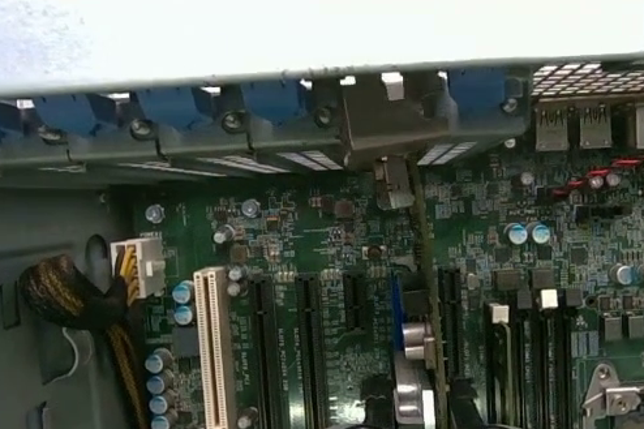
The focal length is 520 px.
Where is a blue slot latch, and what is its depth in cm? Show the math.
Pixel: (171, 111)
Opposite edges: (141, 109), (213, 109)
Size in the image = 213 - 141 = 72 px
Actual size ~ 1.4 cm
Depth = focal length * actual size / size in the image = 520 * 1.4 / 72 = 10.1 cm
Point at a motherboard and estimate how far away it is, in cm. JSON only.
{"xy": [627, 235], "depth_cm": 22.4}
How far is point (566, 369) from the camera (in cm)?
22.5
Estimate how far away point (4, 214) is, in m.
0.157
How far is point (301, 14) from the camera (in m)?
0.071
